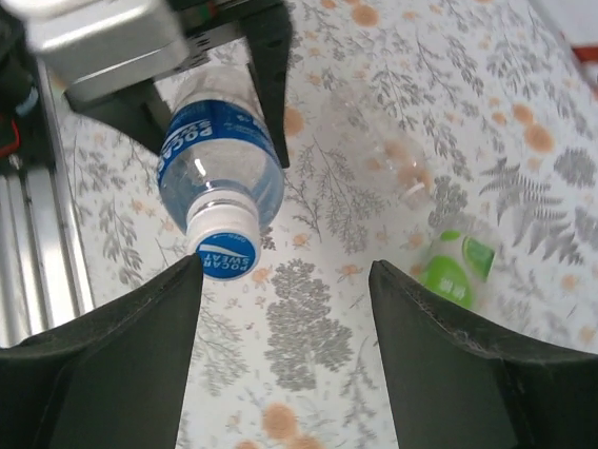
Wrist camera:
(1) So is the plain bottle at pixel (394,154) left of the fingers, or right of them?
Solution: Right
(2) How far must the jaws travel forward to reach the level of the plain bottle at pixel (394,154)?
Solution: 30.6 centimeters
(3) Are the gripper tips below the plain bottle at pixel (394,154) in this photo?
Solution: Yes
